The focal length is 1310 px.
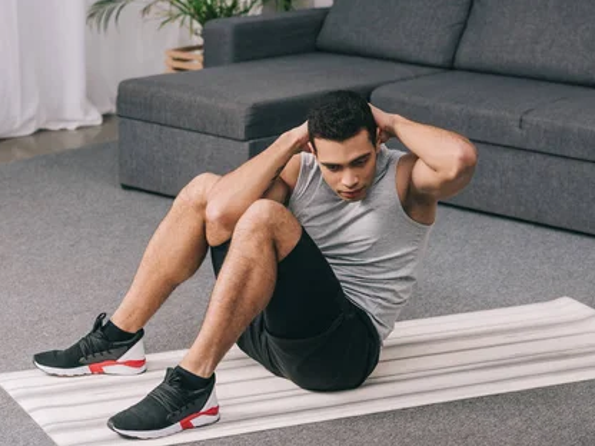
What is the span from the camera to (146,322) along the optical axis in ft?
11.0

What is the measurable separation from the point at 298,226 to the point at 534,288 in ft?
4.19

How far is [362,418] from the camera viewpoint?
118 inches

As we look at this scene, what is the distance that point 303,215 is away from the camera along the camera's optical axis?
3072 mm

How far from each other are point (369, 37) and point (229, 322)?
2.73 m

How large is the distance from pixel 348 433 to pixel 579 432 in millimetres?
525

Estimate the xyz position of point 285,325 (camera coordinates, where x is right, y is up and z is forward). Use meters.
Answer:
(-0.03, -0.23, 2.90)

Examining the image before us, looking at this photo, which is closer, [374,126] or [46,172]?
[374,126]

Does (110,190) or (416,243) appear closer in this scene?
(416,243)

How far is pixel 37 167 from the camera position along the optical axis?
5198 millimetres

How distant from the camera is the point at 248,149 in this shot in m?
4.56

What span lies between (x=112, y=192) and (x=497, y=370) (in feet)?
6.74

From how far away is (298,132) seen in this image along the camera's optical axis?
301 centimetres

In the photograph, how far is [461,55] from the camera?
5128 mm

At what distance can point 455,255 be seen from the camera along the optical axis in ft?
13.8

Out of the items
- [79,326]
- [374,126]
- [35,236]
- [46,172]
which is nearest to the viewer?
[374,126]

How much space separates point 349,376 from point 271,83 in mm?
1955

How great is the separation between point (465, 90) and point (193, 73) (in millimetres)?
1029

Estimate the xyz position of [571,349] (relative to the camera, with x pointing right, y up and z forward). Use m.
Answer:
(0.72, -0.33, 3.42)

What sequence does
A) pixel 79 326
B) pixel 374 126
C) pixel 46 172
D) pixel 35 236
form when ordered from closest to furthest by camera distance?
pixel 374 126
pixel 79 326
pixel 35 236
pixel 46 172

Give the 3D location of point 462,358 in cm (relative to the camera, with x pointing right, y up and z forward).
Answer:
(42, -35, 335)

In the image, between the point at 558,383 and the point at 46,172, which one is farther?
the point at 46,172

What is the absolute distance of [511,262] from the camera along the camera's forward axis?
413 centimetres
